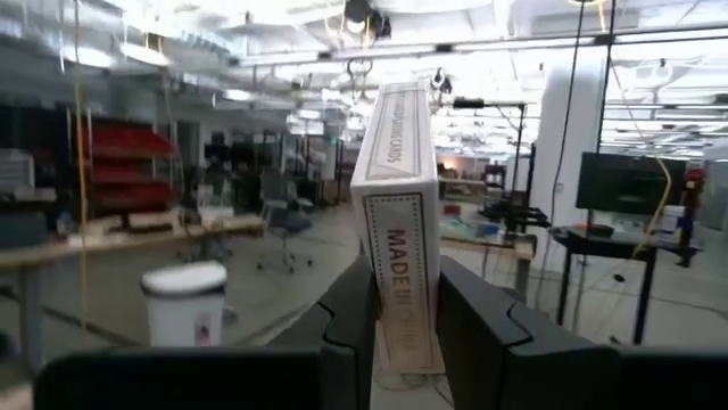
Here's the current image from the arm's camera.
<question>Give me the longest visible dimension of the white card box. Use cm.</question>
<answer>9.6 cm.</answer>
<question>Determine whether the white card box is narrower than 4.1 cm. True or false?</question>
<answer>true</answer>
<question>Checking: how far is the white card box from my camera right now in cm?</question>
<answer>The camera is 7.7 cm from the white card box.</answer>
